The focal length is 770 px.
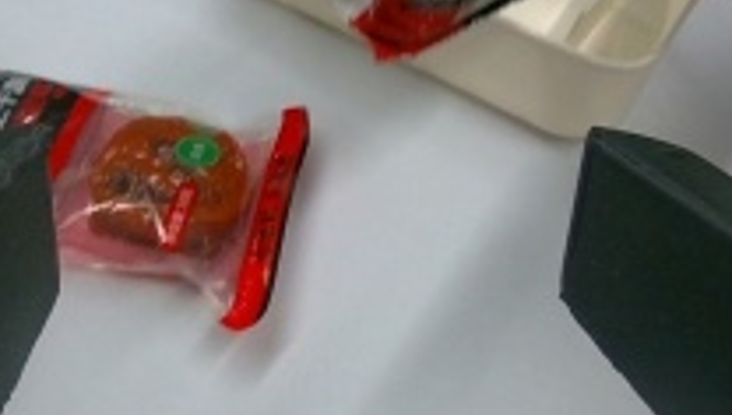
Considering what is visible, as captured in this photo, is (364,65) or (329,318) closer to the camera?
(329,318)

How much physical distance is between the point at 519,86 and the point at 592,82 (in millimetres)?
32

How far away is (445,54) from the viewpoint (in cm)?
35.1

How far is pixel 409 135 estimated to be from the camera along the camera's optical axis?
346 mm

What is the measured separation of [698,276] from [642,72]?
0.253 metres

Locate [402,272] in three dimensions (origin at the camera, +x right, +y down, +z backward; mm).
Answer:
(13, 25, -294)

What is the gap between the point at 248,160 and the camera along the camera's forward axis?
0.974 feet

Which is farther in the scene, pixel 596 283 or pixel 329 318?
pixel 329 318

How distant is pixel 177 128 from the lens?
0.293 m

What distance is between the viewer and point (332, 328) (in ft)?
0.889

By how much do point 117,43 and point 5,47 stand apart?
0.169 ft

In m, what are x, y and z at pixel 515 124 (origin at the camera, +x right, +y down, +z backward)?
(0.067, -0.038, -0.363)

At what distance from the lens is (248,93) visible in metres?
0.345

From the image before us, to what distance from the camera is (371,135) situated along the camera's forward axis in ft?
1.119

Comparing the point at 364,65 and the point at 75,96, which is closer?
the point at 75,96

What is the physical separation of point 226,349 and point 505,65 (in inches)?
6.80

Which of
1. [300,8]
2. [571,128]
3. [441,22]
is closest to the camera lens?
[441,22]

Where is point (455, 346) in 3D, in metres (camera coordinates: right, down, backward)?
(0.031, 0.049, -0.277)

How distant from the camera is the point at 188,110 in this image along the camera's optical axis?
32.8 centimetres

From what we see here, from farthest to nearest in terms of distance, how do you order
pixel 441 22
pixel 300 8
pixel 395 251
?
pixel 300 8 > pixel 395 251 > pixel 441 22

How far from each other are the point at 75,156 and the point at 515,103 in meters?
0.191

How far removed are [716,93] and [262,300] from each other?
0.903 feet

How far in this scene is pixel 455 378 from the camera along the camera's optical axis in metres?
0.268
